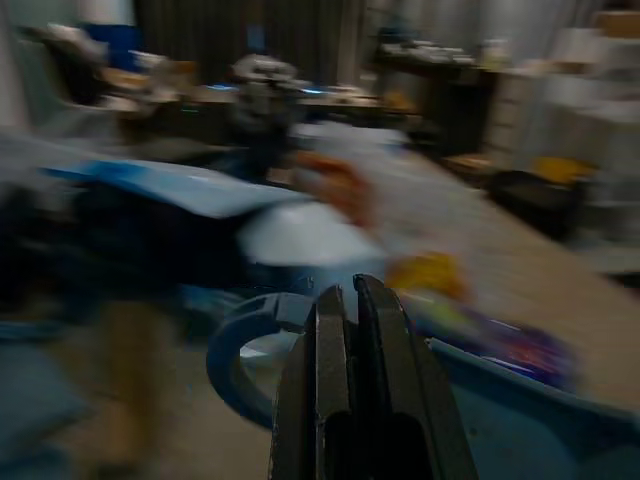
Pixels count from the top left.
I'd like the distance from the camera to the point at (313, 397). Say it as you would aloud.
Answer:
seven centimetres
Depth to the point at (297, 372), please. Say it as you would aloud.
Answer:
eight centimetres
Report the depth value at the point at (516, 378). Say it as you would aloud.
Answer:
eleven centimetres
Where along the depth axis is the point at (388, 370), counting from the camera? Say it as you would aloud.
Answer:
seven centimetres
